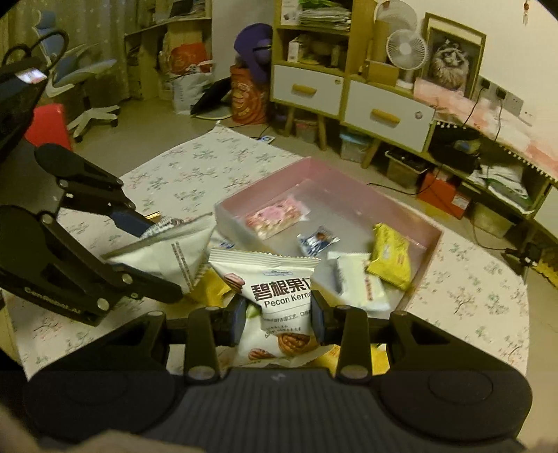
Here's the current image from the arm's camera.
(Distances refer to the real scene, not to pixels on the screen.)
Prompt: Quick check: how far is the spot at pixel 107,375 from the spot at pixel 456,293?
Response: 383 millimeters

Prompt: Quick check: how far is the spot at pixel 233,310 from the spot at pixel 146,100?
Response: 2449 millimeters

Prompt: Quick check: how far is the spot at pixel 95,103 from the spot at pixel 83,79?
Response: 485 millimeters

Prompt: Camera-to-spot at pixel 107,375 range?
Response: 47 millimeters

Prompt: What distance separates the spot at pixel 83,79 from the camera?
Response: 1117 millimeters

Prompt: Guess how far the spot at pixel 456,293 is from the lens.
Response: 292 millimeters

